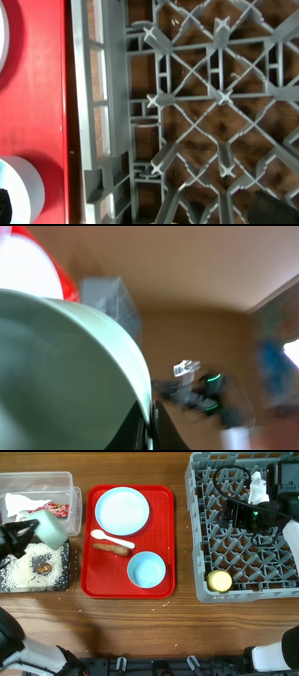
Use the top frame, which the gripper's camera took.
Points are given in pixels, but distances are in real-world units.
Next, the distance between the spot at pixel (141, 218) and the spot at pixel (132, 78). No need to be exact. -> Roughly 16cm.
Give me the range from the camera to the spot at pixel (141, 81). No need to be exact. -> Roughly 28cm.
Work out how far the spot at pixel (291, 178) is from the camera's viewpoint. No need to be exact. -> Roughly 26cm.
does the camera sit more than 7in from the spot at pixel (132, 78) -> Yes.
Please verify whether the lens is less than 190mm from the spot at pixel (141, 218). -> No.
